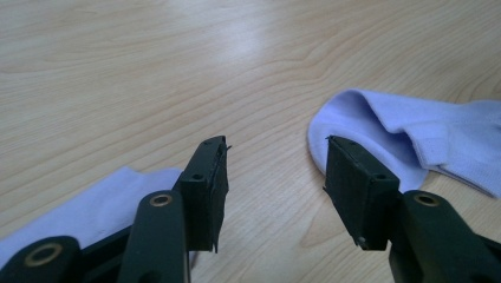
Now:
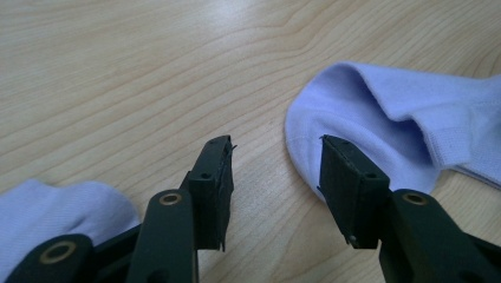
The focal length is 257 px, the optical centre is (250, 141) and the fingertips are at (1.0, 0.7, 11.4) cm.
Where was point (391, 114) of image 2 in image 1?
[389, 128]
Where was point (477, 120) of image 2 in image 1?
[456, 135]
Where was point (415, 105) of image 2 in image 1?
[407, 122]
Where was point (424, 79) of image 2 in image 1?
[414, 103]
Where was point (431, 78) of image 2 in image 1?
[420, 102]
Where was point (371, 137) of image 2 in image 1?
[374, 145]
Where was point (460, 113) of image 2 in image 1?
[440, 128]
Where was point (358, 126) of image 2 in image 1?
[364, 137]
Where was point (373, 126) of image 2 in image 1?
[376, 137]
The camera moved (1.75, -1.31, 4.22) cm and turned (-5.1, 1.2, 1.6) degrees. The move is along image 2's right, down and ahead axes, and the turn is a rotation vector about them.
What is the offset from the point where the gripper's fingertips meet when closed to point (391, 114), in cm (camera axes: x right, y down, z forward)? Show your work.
Same point in image 1: (389, 128)
Lens distortion: small
Without the rotation = (389, 128) rotated by (5.1, -1.2, -1.6) degrees = (383, 101)
Parallax in y = 101 - 114 = -13 px
Pixels from centre = 101 - 141 = -40 px
Depth = (focal length · move down - pixels from centre · move ahead) / parallax = (257 · (-1.31) - (-40) · 4.22) / (-13) = (-336.67 - (-168.8)) / (-13) = -167.87 / (-13) = 12.9 cm
Right of the camera = (x - centre x) · depth / focal length = (391 - 250) · 12.9 / 257 = 7.1 cm
Down from the camera = (y - centre y) · depth / focal length = (114 - 141) · 12.9 / 257 = -1.4 cm
Offset = (right, down, depth) - fingertips = (7.1, -1.4, 12.9) - (1.0, 0.7, 11.4) = (6.1, -2.1, 1.5) cm
Between the fingers? no
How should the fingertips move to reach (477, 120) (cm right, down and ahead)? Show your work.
Same point in image 1: (456, 135)
Lens distortion: small
Without the rotation = (456, 135) rotated by (5.1, -1.2, -1.6) degrees = (448, 107)
Parallax in x = 448 - 477 = -29 px
Pixels from centre = 448 - 250 = 198 px
Depth = (focal length · move right - pixels from centre · move ahead) / parallax = (257 · 1.75 - 198 · 4.22) / (-29) = (449.75 - 835.56) / (-29) = -385.81 / (-29) = 13.3 cm
Right of the camera ≈ 11.9 cm
Down from the camera ≈ -1.1 cm
Offset = (right, down, depth) - fingertips = (11.9, -1.1, 13.3) - (1.0, 0.7, 11.4) = (10.9, -1.8, 1.9) cm
Between the fingers? no
